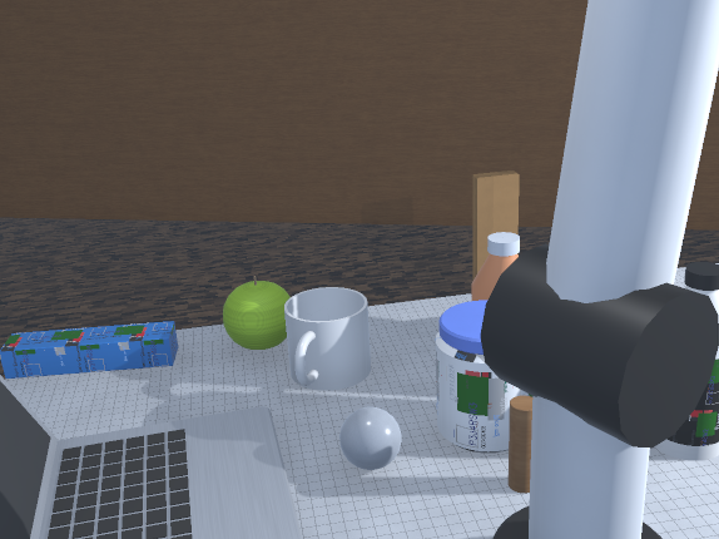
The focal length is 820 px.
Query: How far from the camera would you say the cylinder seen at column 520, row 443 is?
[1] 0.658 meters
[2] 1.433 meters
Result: [1] 0.658 meters
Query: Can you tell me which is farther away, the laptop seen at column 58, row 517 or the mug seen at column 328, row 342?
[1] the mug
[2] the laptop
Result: [1] the mug
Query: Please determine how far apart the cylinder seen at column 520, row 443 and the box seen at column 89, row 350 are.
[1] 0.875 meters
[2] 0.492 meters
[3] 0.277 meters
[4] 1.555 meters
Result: [2] 0.492 meters
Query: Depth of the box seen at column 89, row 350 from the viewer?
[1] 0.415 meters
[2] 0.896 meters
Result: [2] 0.896 meters
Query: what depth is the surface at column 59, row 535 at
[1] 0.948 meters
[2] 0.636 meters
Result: [2] 0.636 meters
